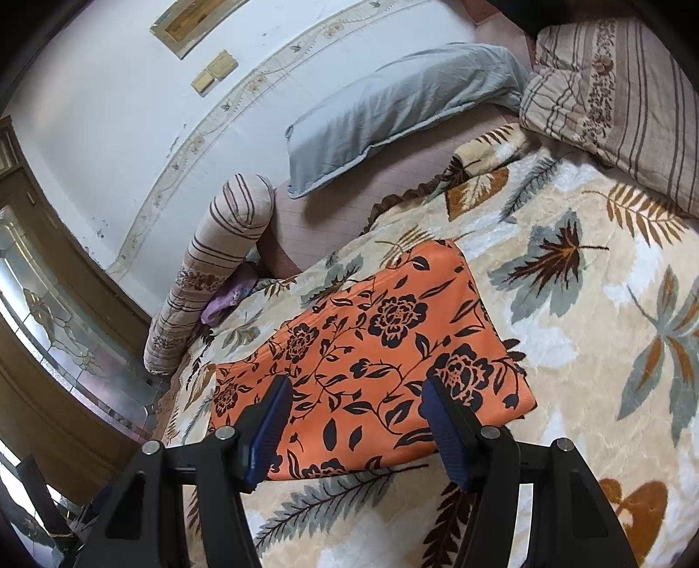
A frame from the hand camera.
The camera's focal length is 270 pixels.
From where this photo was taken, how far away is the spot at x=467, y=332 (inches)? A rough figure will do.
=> 9
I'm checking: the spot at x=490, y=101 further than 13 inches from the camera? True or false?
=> True
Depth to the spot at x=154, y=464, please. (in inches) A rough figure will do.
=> 2
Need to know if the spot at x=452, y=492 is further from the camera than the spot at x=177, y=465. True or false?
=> True
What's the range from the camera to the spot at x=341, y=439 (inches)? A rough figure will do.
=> 9
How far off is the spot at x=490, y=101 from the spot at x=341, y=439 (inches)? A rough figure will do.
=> 26
